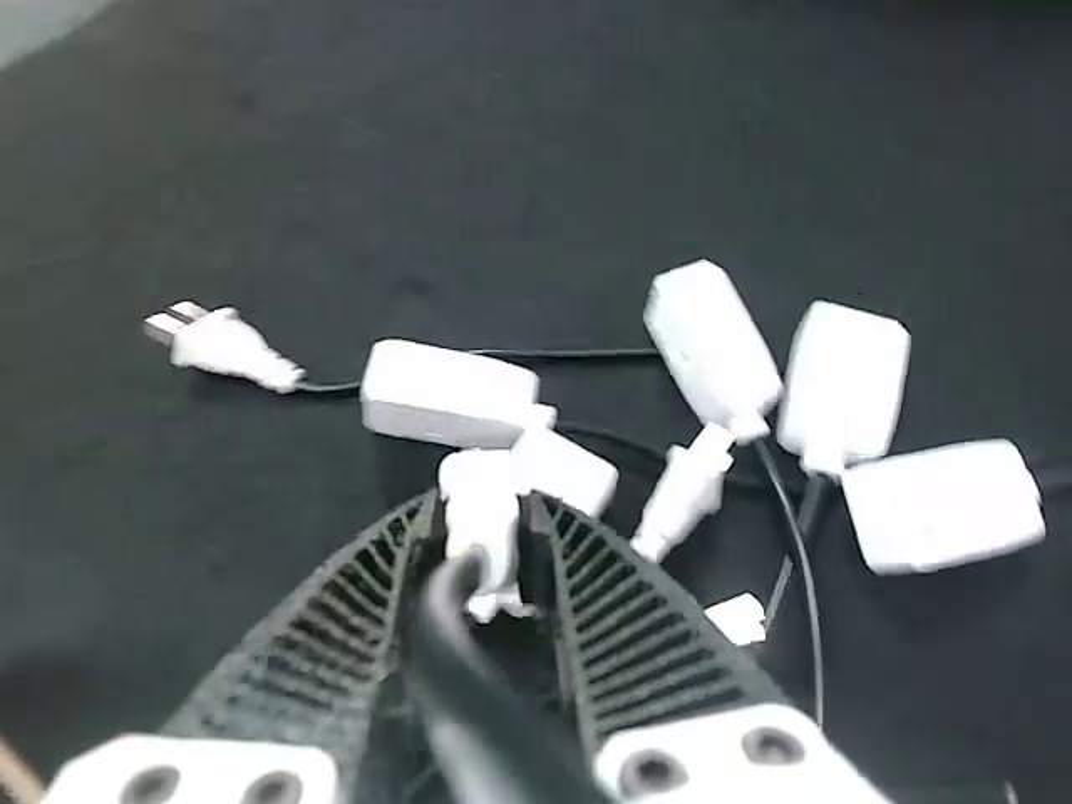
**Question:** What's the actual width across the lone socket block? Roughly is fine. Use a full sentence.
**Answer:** The width across the lone socket block works out to 3 centimeters.

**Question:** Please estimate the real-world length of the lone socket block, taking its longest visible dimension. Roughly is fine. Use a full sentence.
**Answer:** The maximum extent of the lone socket block is roughly 6 centimeters.

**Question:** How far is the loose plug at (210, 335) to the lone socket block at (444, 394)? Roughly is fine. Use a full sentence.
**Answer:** Between the loose plug and the lone socket block, the distance is 9 centimeters.

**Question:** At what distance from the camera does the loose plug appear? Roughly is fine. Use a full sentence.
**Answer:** The loose plug lies at roughly 25 centimeters from the camera.

